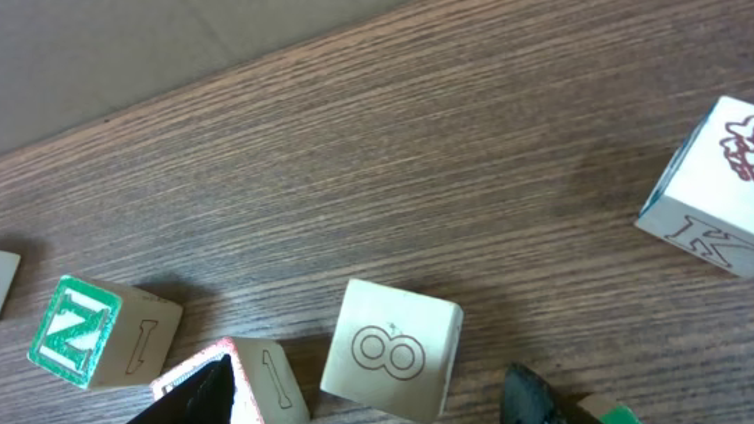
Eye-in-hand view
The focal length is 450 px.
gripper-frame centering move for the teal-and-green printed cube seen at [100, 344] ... 3 in left and 1 in down.
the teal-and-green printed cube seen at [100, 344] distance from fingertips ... 4 in.
